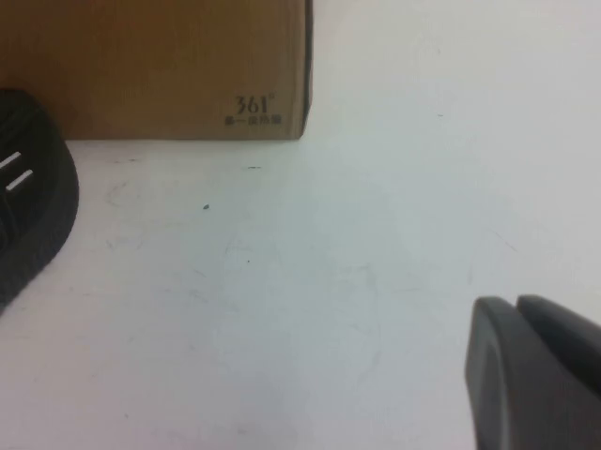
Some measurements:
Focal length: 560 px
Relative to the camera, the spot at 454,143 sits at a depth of 38 cm.
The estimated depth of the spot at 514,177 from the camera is 35 cm.
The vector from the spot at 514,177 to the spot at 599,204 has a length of 5 cm.
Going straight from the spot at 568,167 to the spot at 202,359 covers 25 cm.
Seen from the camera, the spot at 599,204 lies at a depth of 33 cm.
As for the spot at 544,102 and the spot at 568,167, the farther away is the spot at 544,102.
